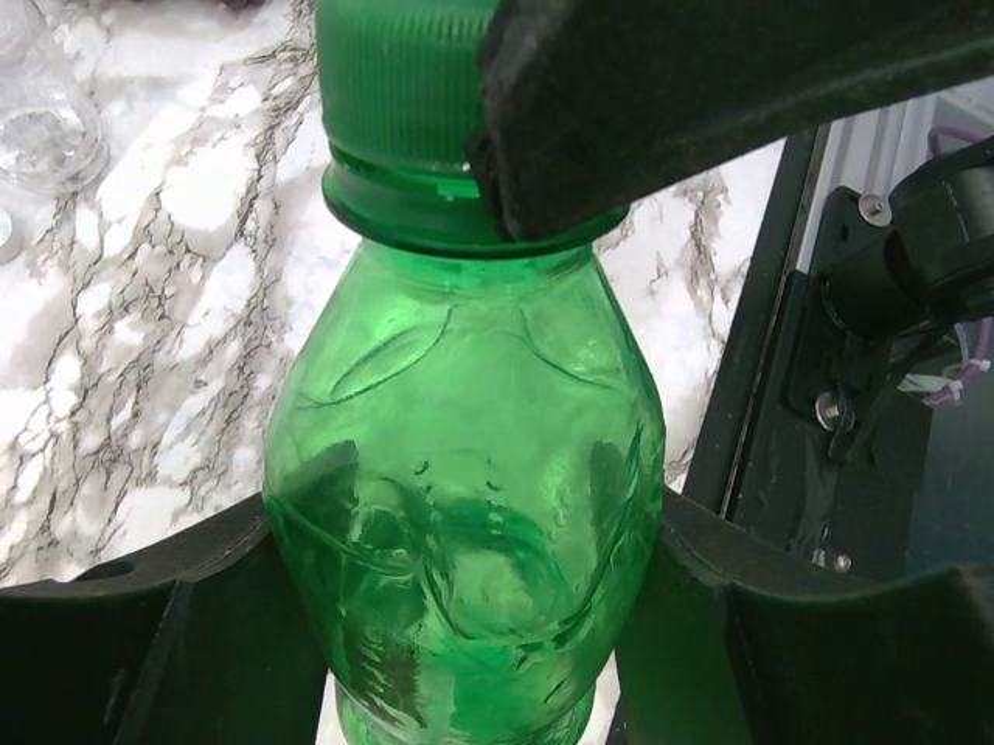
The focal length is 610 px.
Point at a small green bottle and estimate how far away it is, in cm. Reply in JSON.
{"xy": [463, 489], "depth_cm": 7.1}
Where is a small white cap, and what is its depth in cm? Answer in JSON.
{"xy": [11, 244], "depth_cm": 31.6}
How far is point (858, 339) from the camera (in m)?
0.422
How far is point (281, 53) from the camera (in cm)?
39.2
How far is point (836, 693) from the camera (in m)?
0.049
